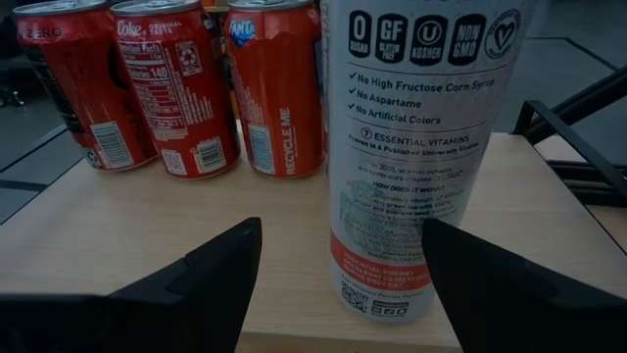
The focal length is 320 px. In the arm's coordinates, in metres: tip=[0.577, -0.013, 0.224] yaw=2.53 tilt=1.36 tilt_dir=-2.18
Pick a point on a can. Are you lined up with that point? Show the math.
Can: pixel (168, 40)
Where the gripper would land if it went straight down: (343, 348)
Error right in the image ≈ -0.096 m
Error up in the image ≈ 0.120 m
Image right, in the arm's axes = (cos(yaw), sin(yaw)) = (cos(2.53), sin(2.53)) = (-0.819, 0.574)
Image up, in the arm's axes = (-sin(yaw), cos(yaw)) = (-0.574, -0.819)
Move = error right × image right + error up × image up = -0.096 × (-0.819, 0.574) + 0.120 × (-0.574, -0.819) = (0.010, -0.153) m
Goal = tip + move = (0.577, -0.013) + (0.010, -0.153) = (0.587, -0.166) m
Distance to move = √(0.010² + (-0.153)²) = 0.153 m
Lined up (within 0.02 m)? 0.153 ≥ 0.02, so no
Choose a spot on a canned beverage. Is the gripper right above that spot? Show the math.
Canned beverage: pixel (69, 45)
Where the gripper would land if it went straight down: (343, 348)
Error right in the image ≈ -0.168 m
Error up in the image ≈ 0.135 m
Image right, in the arm's axes = (cos(yaw), sin(yaw)) = (cos(2.53), sin(2.53)) = (-0.819, 0.574)
Image up, in the arm's axes = (-sin(yaw), cos(yaw)) = (-0.574, -0.819)
Move = error right × image right + error up × image up = -0.168 × (-0.819, 0.574) + 0.135 × (-0.574, -0.819) = (0.060, -0.207) m
Goal = tip + move = (0.577, -0.013) + (0.060, -0.207) = (0.637, -0.220) m
Distance to move = √(0.060² + (-0.207)²) = 0.216 m
Lined up (within 0.02 m)? 0.216 ≥ 0.02, so no
